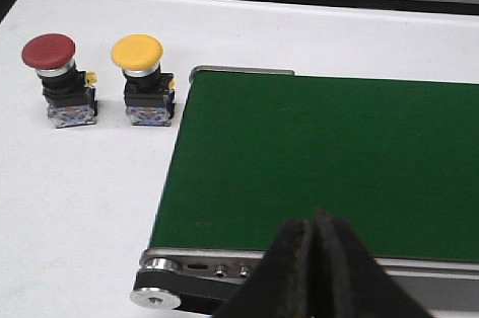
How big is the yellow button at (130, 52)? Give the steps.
True size: about 3.7 cm
Opposite edges: (112, 52), (161, 52)
Size in the image = 161 - 112 = 49 px
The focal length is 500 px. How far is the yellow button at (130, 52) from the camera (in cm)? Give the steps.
Distance from the camera = focal length * true size / size in the image = 500 * 3.7 / 49 = 37.8 cm
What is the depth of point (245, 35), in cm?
51.5
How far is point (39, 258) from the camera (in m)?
0.349
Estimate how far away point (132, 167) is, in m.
0.403
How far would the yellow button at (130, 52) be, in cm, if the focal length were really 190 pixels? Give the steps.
Distance from the camera = focal length * true size / size in the image = 190 * 3.7 / 49 = 14.3 cm
